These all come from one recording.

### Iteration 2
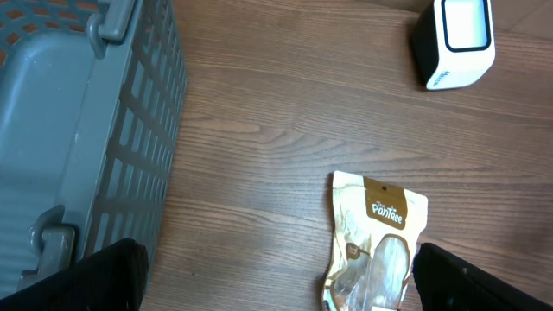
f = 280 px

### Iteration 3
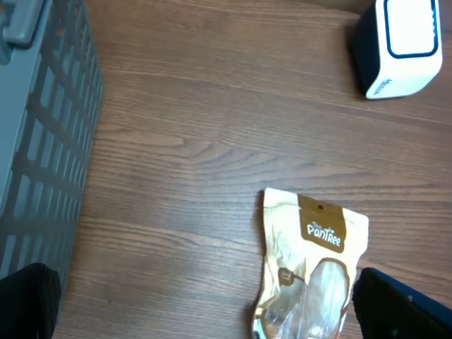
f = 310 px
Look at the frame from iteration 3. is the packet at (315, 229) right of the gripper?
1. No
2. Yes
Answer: 2
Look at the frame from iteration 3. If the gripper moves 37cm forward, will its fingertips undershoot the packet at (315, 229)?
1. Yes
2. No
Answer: 2
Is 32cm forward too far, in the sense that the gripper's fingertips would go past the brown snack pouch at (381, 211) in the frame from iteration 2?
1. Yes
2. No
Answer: 1
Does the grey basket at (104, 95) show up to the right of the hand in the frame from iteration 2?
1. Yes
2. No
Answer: 2
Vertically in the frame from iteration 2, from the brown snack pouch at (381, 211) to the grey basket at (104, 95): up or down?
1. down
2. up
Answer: 2
